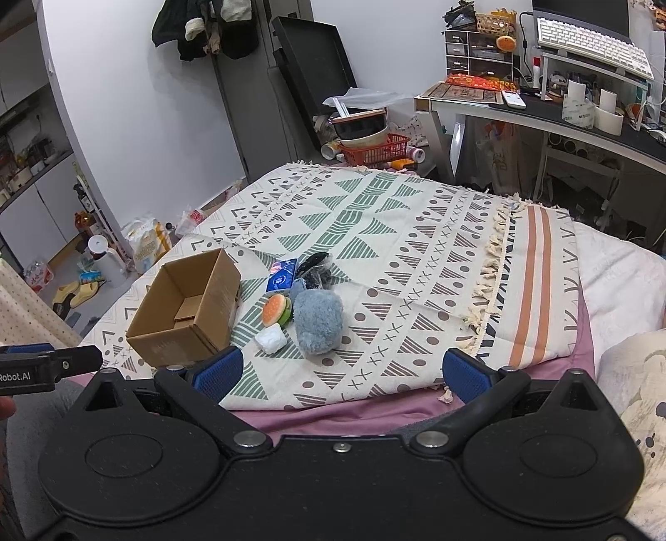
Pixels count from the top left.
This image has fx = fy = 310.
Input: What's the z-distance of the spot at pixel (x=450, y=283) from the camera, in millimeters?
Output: 511mm
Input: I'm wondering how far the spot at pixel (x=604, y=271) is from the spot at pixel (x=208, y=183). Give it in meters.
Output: 1.940m
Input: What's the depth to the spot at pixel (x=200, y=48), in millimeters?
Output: 1183mm
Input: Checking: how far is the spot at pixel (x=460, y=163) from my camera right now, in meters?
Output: 1.034m
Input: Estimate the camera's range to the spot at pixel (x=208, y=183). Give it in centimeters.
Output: 173.9cm
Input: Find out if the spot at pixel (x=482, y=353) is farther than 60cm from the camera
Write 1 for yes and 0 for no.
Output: 0
